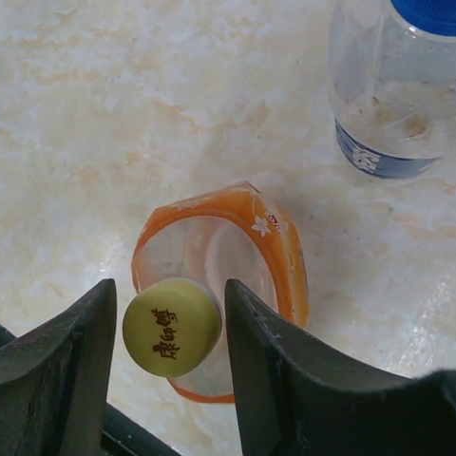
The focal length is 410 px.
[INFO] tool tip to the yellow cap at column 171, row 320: 21 mm
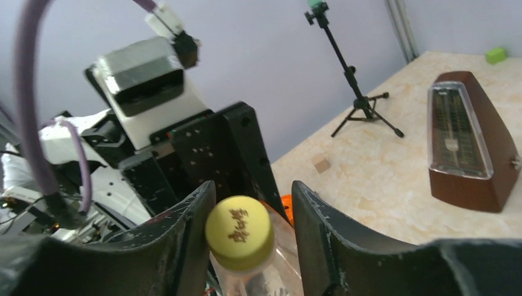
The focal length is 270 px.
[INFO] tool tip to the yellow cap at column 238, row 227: 40 mm
